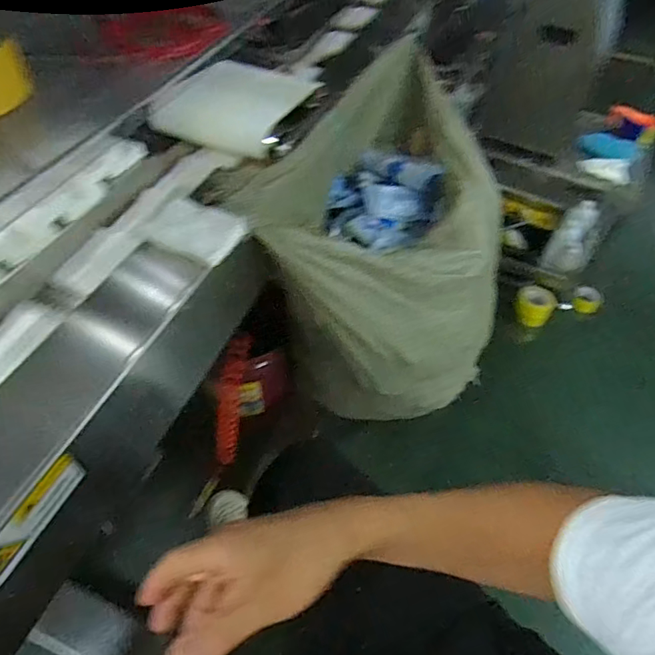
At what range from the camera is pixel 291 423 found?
4.403 ft

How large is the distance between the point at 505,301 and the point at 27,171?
5.684 ft

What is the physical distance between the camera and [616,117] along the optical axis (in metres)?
1.639

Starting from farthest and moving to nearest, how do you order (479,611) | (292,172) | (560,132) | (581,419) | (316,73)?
1. (581,419)
2. (560,132)
3. (316,73)
4. (292,172)
5. (479,611)

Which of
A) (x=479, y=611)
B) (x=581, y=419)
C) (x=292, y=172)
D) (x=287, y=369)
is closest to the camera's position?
(x=479, y=611)

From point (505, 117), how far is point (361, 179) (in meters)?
0.889

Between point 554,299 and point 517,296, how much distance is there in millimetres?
126

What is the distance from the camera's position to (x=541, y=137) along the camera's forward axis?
154.0 centimetres

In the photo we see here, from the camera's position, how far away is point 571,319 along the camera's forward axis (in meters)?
1.834

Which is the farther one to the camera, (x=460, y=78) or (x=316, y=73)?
(x=460, y=78)

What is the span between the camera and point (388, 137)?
1.097 metres

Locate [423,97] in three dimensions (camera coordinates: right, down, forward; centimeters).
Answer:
(20.8, -49.8, 104.1)

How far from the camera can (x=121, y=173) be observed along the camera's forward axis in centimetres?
67.2

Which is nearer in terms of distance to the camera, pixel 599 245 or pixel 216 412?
pixel 216 412

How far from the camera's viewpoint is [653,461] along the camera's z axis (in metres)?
1.663

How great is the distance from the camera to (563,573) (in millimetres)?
294

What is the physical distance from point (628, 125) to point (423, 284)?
1189 mm

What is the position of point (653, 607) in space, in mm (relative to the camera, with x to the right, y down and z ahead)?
(157, 135, 232)

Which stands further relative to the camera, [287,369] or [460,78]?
[460,78]

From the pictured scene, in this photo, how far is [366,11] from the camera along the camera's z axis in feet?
4.020

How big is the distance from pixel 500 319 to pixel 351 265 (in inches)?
56.87

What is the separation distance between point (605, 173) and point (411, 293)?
1097 mm

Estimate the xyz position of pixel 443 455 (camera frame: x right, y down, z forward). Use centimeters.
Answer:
(31.2, 34.3, 129.2)
